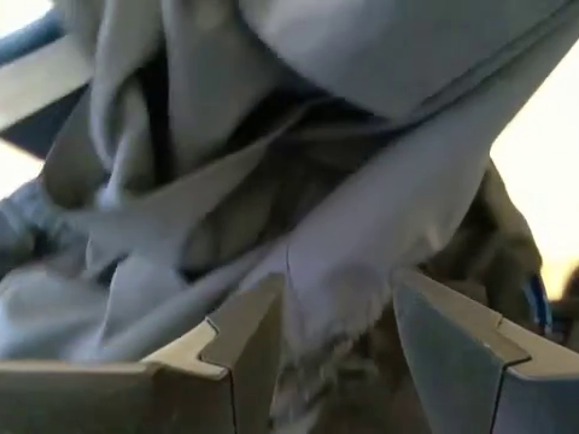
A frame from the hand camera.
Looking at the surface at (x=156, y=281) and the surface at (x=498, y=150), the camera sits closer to the surface at (x=156, y=281).
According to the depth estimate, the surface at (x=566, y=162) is 0.434 m from the camera.
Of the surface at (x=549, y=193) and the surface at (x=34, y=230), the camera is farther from the surface at (x=549, y=193).
